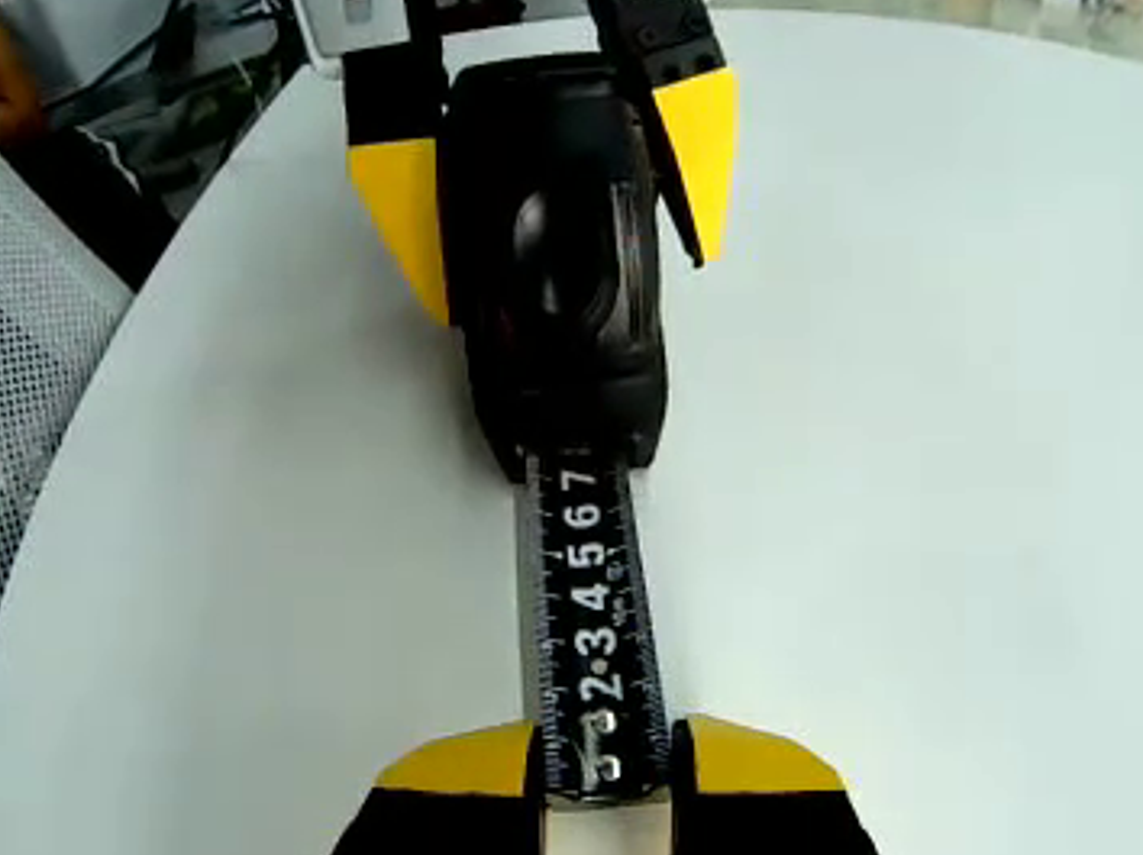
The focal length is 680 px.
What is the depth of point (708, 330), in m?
0.207
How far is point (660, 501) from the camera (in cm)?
16.5
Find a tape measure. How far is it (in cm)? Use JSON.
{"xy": [598, 708], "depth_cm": 11.5}
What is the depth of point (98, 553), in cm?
16.1
